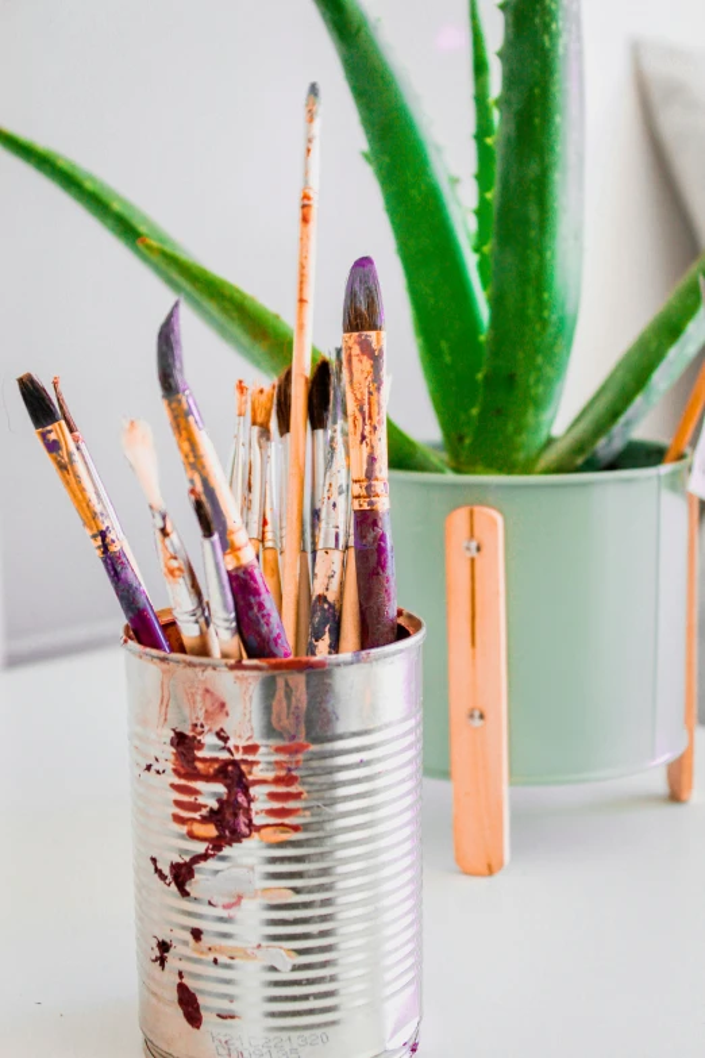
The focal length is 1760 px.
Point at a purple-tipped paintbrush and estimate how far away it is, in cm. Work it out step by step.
Pixel: (368, 451)
Opposite edges: (362, 257), (376, 646)
Size in pixels = √((376 − 362)² + (646 − 257)²) = 389 px
True size ≈ 10.1 cm
Distance from the camera = focal length × true size / size in pixels = 1760 × 10.1 / 389 = 45.7 cm
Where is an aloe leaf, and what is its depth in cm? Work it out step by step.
Pixel: (262, 335)
Opposite edges: (141, 241), (446, 470)
Size in pixels = √((446 − 141)² + (470 − 241)²) = 381 px
True size ≈ 13.2 cm
Distance from the camera = focal length × true size / size in pixels = 1760 × 13.2 / 381 = 61.0 cm
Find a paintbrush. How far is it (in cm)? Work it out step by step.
Pixel: (303, 368)
Opposite edges: (291, 639), (315, 84)
Size in pixels = √((315 − 291)² + (639 − 84)²) = 556 px
True size ≈ 15.0 cm
Distance from the camera = focal length × true size / size in pixels = 1760 × 15.0 / 556 = 47.5 cm
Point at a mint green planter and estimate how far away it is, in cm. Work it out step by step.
Pixel: (565, 612)
Opposite edges: (527, 477), (613, 774)
Size in pixels = √((613 − 527)² + (774 − 477)²) = 309 px
True size ≈ 10.5 cm
Distance from the camera = focal length × true size / size in pixels = 1760 × 10.5 / 309 = 59.8 cm
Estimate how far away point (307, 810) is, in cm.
44.3
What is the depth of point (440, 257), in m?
0.610
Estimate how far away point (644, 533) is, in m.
0.603
